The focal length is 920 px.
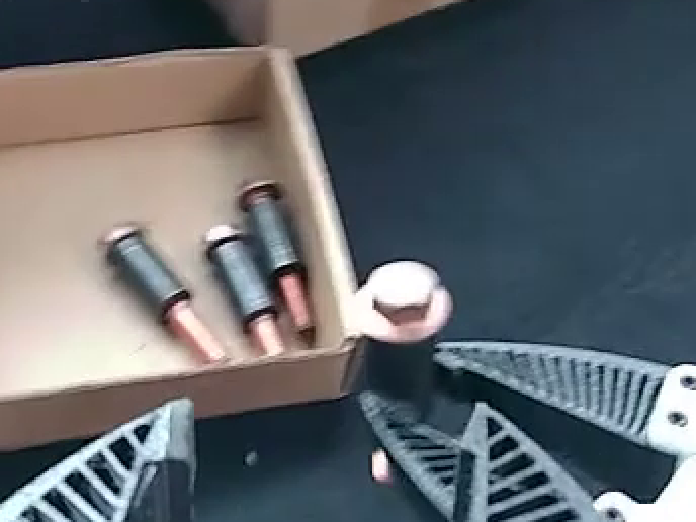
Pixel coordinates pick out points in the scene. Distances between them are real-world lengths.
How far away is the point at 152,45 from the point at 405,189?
5.49 inches

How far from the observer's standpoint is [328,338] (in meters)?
0.320

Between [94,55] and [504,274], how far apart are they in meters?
0.211

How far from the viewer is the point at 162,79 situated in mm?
377

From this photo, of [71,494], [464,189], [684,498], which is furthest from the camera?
[464,189]

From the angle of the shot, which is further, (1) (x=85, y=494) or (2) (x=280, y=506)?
(2) (x=280, y=506)

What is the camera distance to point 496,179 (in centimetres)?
42.2

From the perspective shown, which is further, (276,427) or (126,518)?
(276,427)

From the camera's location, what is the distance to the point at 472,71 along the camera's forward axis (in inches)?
18.21

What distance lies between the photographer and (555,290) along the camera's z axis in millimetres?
391

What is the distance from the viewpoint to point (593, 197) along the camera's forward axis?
427 millimetres

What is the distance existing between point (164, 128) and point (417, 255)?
0.123m

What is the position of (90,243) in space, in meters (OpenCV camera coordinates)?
(-0.101, -0.007, 0.353)

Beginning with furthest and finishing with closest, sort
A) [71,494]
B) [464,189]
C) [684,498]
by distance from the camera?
[464,189] > [684,498] > [71,494]

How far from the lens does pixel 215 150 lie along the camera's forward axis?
393 mm

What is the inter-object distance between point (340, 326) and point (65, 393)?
92mm

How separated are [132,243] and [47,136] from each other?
0.248 feet

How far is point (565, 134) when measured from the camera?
44.9 centimetres

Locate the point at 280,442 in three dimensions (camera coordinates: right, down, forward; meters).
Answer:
(-0.024, 0.065, 0.327)

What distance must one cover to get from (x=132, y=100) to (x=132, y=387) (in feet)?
0.471

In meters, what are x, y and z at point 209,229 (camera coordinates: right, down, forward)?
(-0.053, -0.012, 0.350)

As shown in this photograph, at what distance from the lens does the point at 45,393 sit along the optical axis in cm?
27.7

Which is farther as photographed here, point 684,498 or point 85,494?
point 684,498
